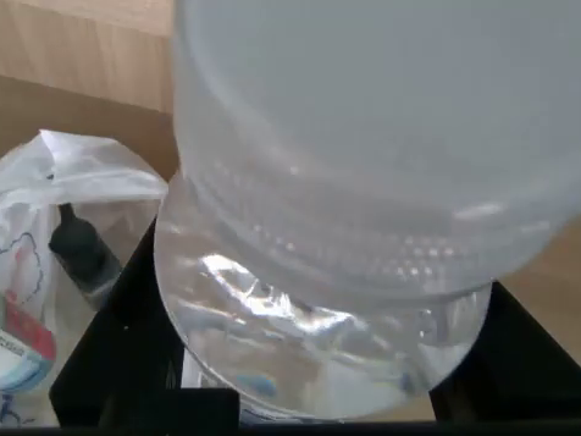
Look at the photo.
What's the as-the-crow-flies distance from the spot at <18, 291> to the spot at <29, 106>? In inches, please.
10.2 in
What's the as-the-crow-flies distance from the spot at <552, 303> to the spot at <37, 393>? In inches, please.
21.5 in
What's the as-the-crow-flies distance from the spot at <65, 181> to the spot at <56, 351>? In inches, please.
5.7 in
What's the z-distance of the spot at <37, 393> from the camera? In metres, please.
0.330 m
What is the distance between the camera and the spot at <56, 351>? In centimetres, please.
31.8 cm
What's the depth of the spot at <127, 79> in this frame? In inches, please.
16.8 in
